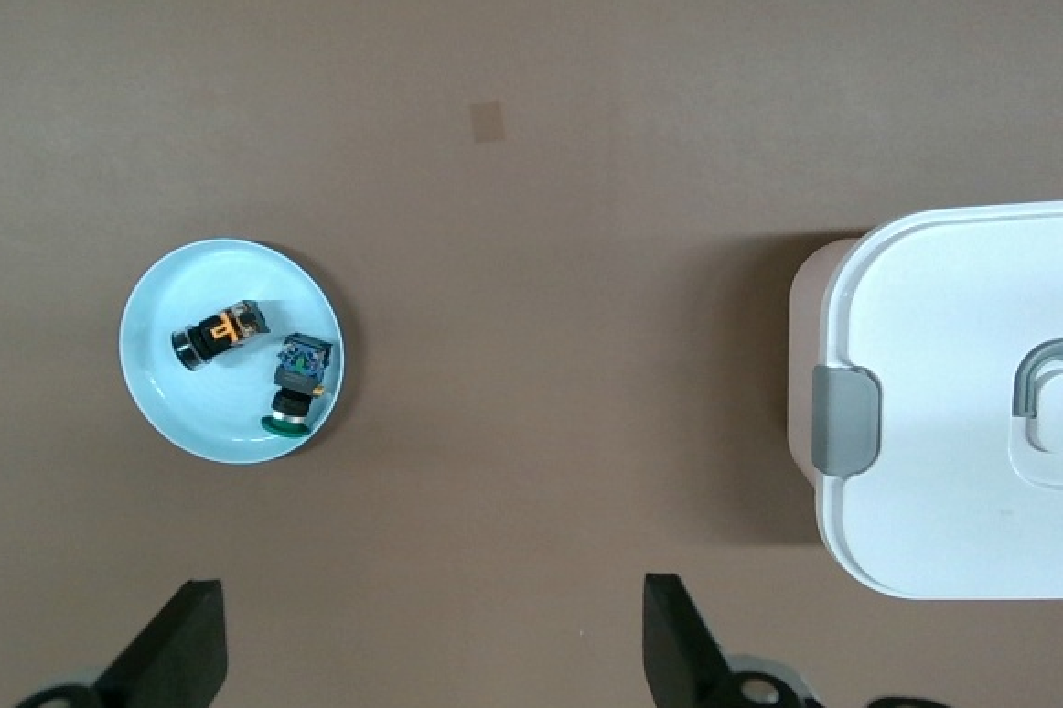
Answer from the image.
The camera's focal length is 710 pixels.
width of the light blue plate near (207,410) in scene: 18.4 centimetres
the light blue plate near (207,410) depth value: 59.5 centimetres
